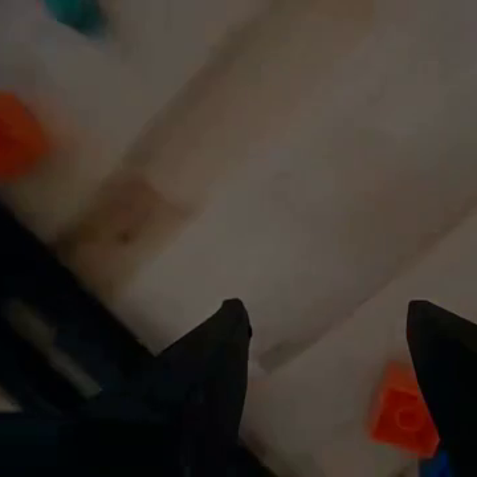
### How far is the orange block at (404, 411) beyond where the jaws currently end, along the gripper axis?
0.072 m ahead.

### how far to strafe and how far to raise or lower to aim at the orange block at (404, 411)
Go 0.044 m right and 0.094 m down.

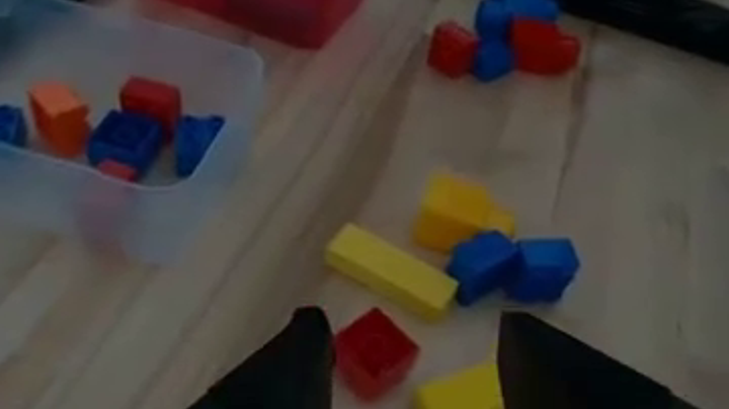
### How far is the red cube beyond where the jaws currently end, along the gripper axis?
0.179 m ahead.

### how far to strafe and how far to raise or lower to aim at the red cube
Go 0.006 m left and 0.105 m down.

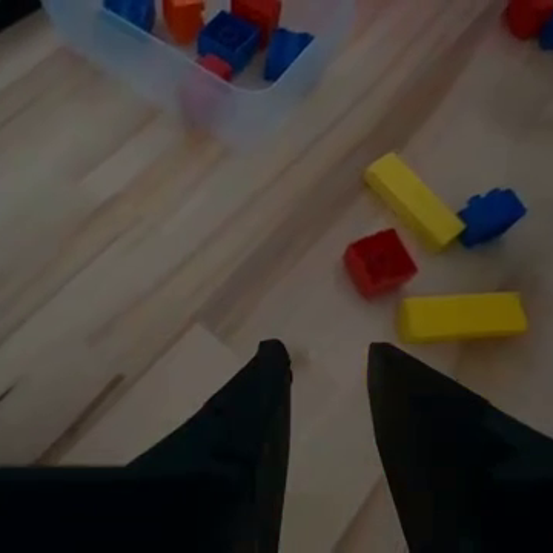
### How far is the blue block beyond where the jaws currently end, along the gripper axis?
0.208 m ahead.

